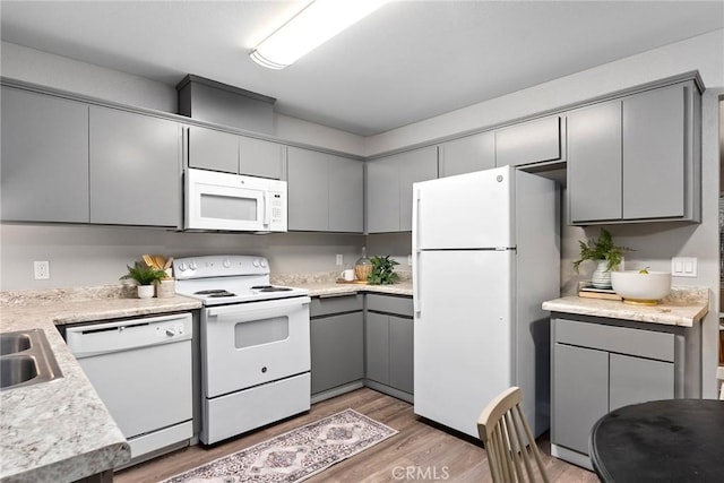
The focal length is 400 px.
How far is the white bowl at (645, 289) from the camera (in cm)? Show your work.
Edge pixels: (611, 286), (671, 286)
Real span ~ 32.0 cm
Apparent span = 671 - 611 = 60 px
Distance from the camera = focal length * real span / apparent span = 400 * 32.0 / 60 = 213.3 cm
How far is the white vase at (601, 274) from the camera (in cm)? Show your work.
Edge pixels: (601, 260), (601, 288)
Real span ~ 17.8 cm
Apparent span = 288 - 260 = 28 px
Distance from the camera = focal length * real span / apparent span = 400 * 17.8 / 28 = 254.3 cm
